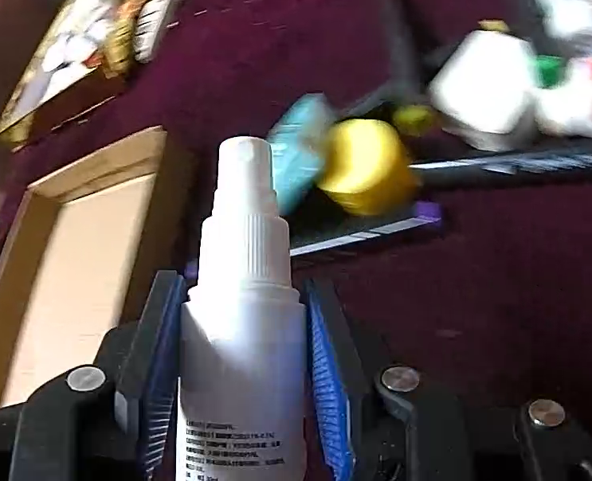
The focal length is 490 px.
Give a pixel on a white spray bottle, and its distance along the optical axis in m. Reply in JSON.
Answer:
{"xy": [241, 359], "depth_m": 0.097}

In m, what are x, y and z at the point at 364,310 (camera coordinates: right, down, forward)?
(0.031, 0.032, 0.217)

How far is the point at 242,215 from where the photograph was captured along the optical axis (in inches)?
4.39

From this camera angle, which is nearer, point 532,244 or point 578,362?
point 578,362

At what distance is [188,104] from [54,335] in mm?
216

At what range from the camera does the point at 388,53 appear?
0.270 meters

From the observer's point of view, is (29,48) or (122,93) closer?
(122,93)

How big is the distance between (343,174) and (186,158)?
154 millimetres

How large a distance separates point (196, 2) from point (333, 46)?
0.753 ft

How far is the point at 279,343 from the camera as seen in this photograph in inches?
3.93

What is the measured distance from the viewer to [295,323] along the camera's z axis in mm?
103

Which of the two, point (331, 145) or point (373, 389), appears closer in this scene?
point (373, 389)

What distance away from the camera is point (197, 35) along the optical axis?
0.421 meters

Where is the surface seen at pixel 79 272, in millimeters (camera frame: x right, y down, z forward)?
(-172, 30, 367)

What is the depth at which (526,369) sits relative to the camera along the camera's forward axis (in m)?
0.166

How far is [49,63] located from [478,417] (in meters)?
0.662

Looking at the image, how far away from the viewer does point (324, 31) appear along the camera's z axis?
0.314m

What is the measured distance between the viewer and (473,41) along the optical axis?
0.686 feet
